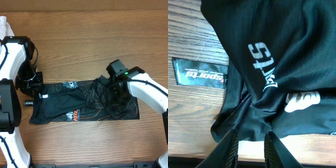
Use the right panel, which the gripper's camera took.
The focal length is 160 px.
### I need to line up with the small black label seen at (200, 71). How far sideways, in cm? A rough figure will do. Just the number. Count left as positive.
4

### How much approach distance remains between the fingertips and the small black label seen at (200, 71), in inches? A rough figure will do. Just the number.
2

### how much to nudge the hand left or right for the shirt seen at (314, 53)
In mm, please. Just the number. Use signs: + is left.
-37

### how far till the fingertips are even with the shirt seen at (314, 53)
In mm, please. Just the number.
17

